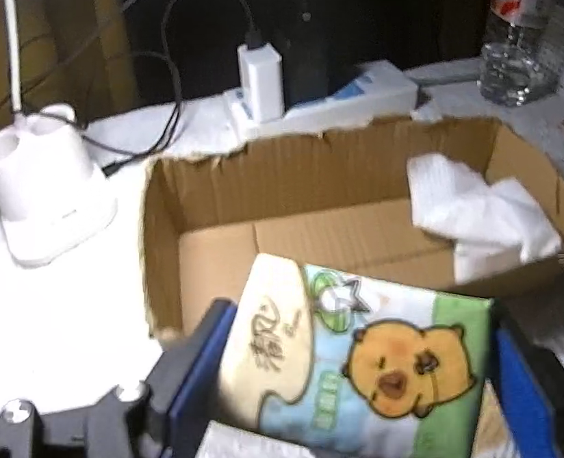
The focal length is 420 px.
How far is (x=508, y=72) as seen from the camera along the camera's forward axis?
0.384 metres

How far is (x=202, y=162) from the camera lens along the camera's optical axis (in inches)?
10.53

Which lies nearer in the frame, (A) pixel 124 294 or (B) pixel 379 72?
(A) pixel 124 294

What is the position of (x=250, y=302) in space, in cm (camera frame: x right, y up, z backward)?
(-0.8, -1.8, -10.3)

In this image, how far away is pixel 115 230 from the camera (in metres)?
0.314

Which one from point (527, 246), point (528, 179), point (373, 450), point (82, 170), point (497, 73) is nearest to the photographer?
point (373, 450)

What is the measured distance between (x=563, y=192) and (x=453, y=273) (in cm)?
9.5

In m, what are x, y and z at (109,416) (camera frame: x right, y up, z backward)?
(-0.035, -0.037, -0.072)

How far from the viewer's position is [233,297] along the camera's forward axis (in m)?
0.266

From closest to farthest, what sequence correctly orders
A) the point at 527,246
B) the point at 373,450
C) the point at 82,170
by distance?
1. the point at 373,450
2. the point at 527,246
3. the point at 82,170

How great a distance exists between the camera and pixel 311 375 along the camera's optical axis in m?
0.092

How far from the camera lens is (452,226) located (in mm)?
264

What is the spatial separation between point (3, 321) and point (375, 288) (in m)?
0.285

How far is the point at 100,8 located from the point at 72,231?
29.2 cm

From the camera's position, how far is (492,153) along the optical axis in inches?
11.84

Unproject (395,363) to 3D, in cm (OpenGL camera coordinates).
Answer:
(2.5, -3.1, -9.1)

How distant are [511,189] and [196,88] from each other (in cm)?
44.1

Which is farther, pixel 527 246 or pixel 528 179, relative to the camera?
pixel 528 179

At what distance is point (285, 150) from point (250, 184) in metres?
0.034

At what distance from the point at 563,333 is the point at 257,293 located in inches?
9.32

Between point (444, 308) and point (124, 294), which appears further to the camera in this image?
point (124, 294)

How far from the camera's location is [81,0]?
402 millimetres

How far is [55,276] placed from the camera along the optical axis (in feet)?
0.933
